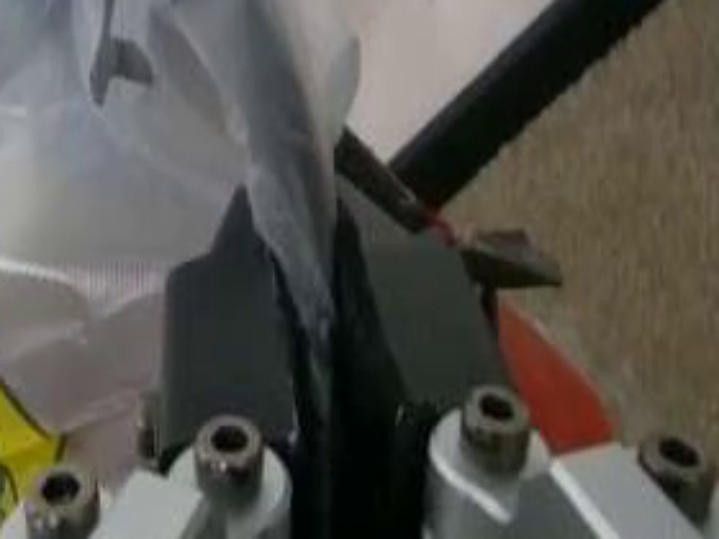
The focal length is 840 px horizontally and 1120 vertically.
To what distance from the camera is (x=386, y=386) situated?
101 mm

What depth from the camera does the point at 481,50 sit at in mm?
545

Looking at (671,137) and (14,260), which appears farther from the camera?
(671,137)

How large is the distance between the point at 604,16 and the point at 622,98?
40 millimetres

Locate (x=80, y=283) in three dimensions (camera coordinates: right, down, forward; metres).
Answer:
(-0.049, 0.002, 0.141)

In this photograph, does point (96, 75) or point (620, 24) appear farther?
point (620, 24)

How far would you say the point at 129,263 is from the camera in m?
0.138

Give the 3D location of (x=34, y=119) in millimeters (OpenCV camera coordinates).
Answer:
(-57, -20, 138)

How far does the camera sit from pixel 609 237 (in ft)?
1.734

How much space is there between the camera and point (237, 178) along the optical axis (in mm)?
126

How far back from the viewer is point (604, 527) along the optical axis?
7.9cm

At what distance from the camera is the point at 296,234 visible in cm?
11.7

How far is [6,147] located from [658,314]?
1.392ft

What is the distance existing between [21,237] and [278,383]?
0.068m

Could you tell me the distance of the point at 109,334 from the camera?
143mm

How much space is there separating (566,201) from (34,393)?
446 mm

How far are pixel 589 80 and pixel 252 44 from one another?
1.574 ft

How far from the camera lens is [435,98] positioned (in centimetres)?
55.9

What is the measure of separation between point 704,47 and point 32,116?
1.547ft

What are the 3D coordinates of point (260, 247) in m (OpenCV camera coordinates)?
(-0.014, -0.002, 0.116)
